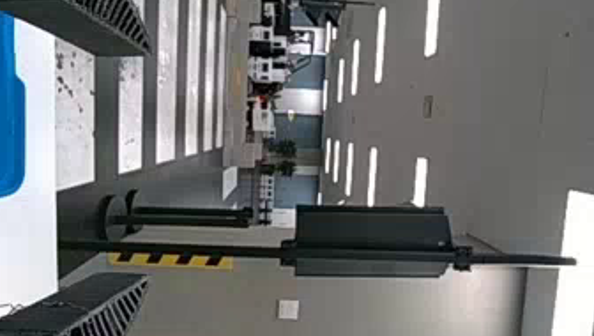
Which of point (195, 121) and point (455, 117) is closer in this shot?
point (455, 117)

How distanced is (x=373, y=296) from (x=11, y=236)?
7.604ft

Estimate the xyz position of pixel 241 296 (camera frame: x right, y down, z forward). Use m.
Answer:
(-0.362, 0.832, 2.476)

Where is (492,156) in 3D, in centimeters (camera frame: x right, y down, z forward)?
(153.2, -9.0, 301.6)

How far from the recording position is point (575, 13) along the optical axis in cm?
218.3

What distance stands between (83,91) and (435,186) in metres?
3.372

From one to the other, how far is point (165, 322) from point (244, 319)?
0.517 metres

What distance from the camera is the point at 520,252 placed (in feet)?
8.473

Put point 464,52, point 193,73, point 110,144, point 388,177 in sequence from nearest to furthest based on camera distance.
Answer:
point 110,144
point 464,52
point 193,73
point 388,177

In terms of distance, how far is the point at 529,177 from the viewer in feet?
8.323

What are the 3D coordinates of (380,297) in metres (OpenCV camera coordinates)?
(0.547, 0.850, 2.507)

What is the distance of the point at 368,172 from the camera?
701.2cm

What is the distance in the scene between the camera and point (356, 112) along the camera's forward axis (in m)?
8.557

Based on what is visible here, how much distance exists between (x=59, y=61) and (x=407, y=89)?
435.7cm

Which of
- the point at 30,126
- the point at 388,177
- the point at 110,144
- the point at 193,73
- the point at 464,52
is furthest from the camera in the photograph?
the point at 388,177

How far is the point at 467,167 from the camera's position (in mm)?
3429

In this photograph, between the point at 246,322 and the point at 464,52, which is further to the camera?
the point at 464,52

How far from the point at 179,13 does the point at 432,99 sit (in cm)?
284.8

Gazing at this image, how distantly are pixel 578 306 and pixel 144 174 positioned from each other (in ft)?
9.719

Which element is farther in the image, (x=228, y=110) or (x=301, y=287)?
(x=228, y=110)

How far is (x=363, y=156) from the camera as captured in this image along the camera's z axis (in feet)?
24.480

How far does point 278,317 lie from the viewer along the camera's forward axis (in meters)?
2.496

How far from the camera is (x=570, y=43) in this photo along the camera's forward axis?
221.4 centimetres
